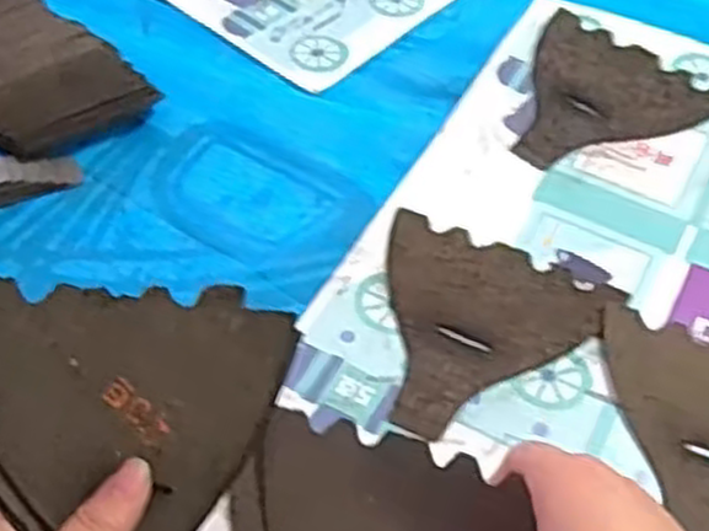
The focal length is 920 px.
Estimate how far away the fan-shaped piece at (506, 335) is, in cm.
45.9
